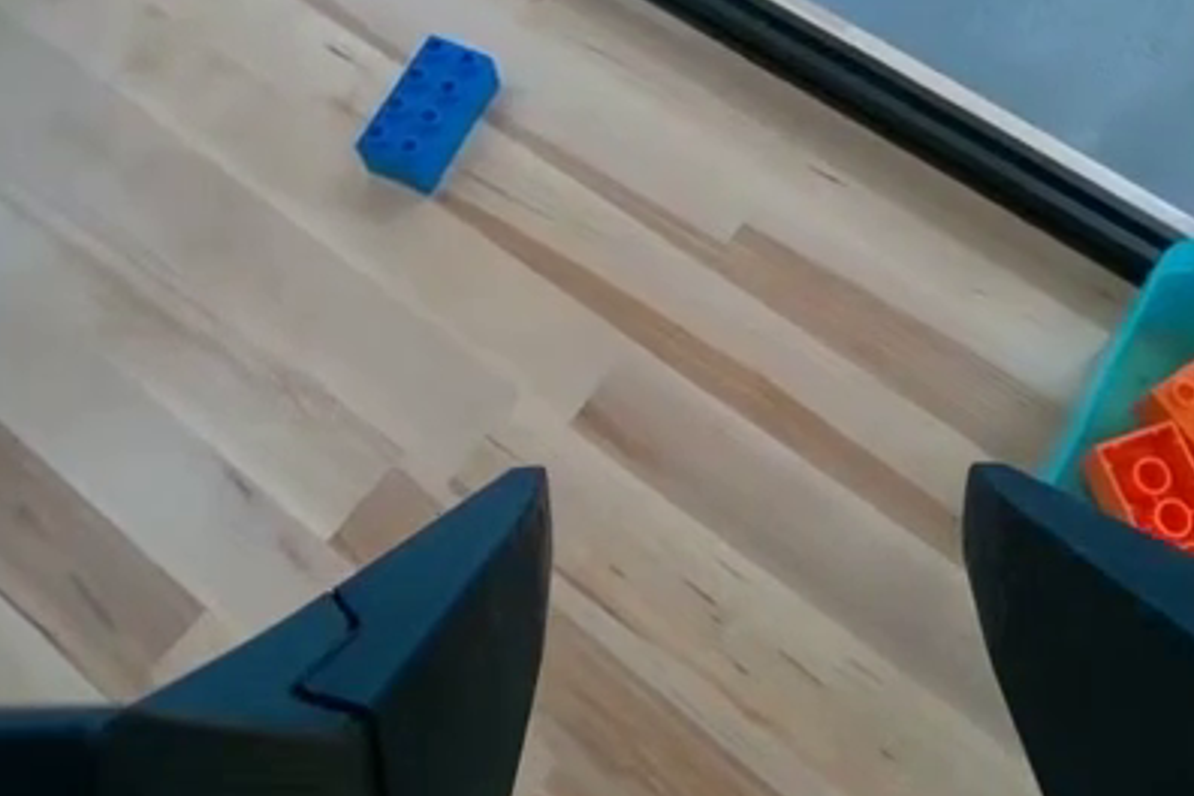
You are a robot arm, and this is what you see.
Guess how far the blue block is from the lens. A rough figure will do. Don't use digits. four hundred twenty-four millimetres
The blue block length? A rough figure will do. Don't use digits. sixty-six millimetres
From this photo, how wide is the blue block? A rough figure will do. Don't use digits. thirty-seven millimetres
